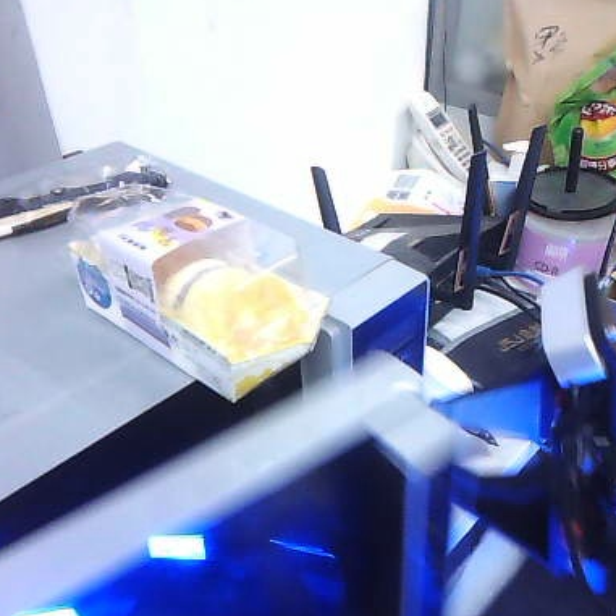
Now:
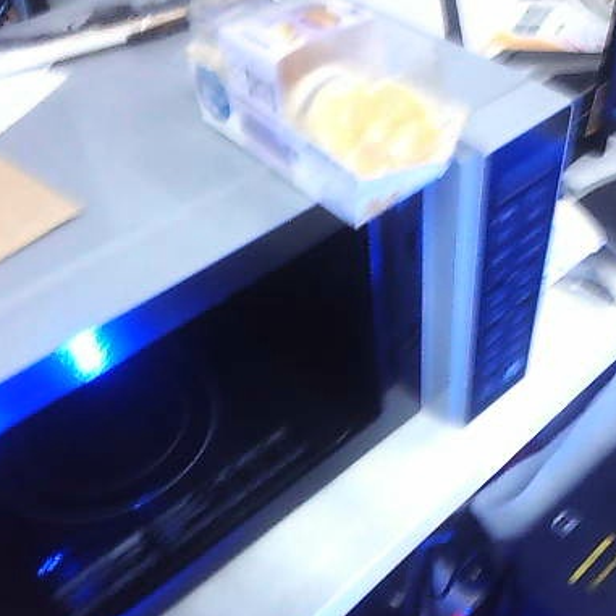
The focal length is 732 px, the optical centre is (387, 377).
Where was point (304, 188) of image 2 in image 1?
[184, 367]
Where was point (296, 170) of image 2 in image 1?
[176, 352]
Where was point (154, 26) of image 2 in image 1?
[38, 218]
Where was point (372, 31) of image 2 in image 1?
[242, 230]
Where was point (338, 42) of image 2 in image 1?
[211, 241]
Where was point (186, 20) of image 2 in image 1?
[68, 216]
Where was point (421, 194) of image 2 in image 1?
[297, 363]
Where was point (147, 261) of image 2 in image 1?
[25, 447]
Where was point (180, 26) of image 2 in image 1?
[63, 218]
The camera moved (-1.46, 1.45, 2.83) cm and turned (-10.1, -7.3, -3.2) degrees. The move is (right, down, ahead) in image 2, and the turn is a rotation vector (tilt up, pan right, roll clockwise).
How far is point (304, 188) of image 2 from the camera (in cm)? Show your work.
Match in image 1: (184, 367)
Lens distortion: small
With the camera's turn undone = (184, 367) rotated by (10.1, 7.3, 3.2) degrees = (283, 229)
Disparity in y = 229 - 188 = 41 px
Pixels from centre = 229 - 377 = -148 px
Depth = (focal length * move down - pixels from centre * move ahead) / disparity = (732 * 1.45 - (-148) * 2.83) / 41 = (1061.4 - (-418.84)) / 41 = 1480.24 / 41 = 36.1 cm
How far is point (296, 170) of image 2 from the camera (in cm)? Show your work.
Match in image 1: (176, 352)
Lens distortion: small
With the camera's turn undone = (176, 352) rotated by (10.1, 7.3, 3.2) degrees = (276, 214)
Disparity in y = 214 - 170 = 44 px
Pixels from centre = 214 - 377 = -163 px
Depth = (focal length * move down - pixels from centre * move ahead) / disparity = (732 * 1.45 - (-163) * 2.83) / 44 = (1061.4 - (-461.29)) / 44 = 1522.69 / 44 = 34.6 cm
